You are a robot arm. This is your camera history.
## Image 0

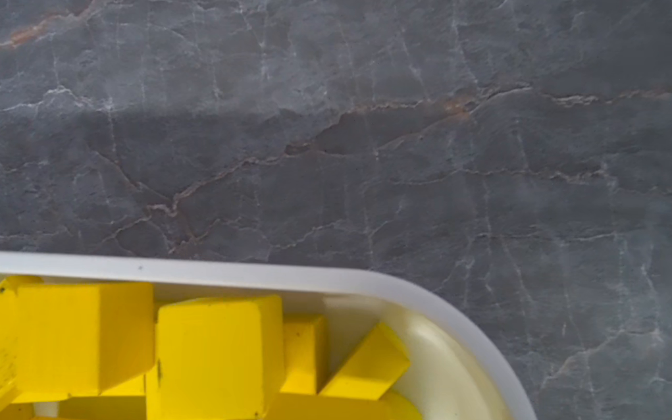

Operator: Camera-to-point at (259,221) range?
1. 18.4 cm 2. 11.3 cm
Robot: 1. 18.4 cm
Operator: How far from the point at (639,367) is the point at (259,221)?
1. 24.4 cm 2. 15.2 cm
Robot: 2. 15.2 cm
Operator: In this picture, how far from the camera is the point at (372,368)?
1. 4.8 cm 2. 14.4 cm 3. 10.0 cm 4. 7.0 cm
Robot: 2. 14.4 cm
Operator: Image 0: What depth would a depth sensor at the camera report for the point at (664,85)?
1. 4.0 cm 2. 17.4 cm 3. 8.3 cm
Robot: 2. 17.4 cm
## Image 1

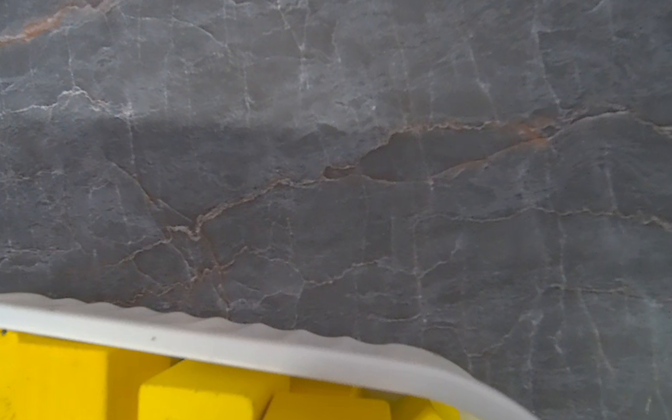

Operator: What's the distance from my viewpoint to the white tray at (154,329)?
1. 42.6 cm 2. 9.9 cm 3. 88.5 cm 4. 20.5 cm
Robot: 2. 9.9 cm
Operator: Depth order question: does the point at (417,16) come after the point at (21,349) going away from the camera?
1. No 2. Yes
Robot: 2. Yes
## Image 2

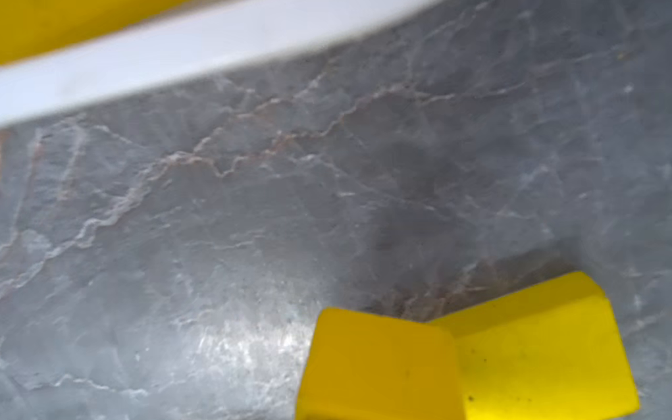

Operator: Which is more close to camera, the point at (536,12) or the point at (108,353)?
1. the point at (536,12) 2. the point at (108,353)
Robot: 1. the point at (536,12)
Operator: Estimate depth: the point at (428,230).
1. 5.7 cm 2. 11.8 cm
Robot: 2. 11.8 cm
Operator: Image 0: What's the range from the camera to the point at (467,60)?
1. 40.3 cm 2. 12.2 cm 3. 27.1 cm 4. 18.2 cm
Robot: 4. 18.2 cm
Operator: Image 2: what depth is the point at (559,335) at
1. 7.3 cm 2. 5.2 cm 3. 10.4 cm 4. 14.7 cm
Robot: 3. 10.4 cm
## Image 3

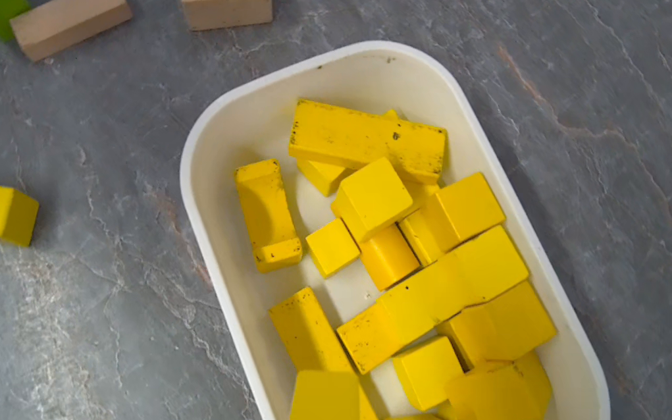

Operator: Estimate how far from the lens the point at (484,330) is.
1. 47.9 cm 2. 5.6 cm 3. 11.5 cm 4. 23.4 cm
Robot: 4. 23.4 cm
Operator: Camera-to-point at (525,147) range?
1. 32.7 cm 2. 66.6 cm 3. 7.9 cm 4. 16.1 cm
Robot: 1. 32.7 cm
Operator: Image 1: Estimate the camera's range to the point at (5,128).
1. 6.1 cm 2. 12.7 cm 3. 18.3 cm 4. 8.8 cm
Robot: 3. 18.3 cm
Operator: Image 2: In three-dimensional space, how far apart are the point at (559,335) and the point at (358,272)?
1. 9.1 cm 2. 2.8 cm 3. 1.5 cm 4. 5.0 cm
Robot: 4. 5.0 cm
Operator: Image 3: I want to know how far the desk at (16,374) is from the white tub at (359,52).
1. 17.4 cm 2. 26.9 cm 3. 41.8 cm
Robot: 2. 26.9 cm
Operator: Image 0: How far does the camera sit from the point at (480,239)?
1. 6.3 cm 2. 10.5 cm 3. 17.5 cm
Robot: 3. 17.5 cm
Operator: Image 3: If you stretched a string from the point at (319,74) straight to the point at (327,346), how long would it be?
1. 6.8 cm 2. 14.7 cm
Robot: 2. 14.7 cm
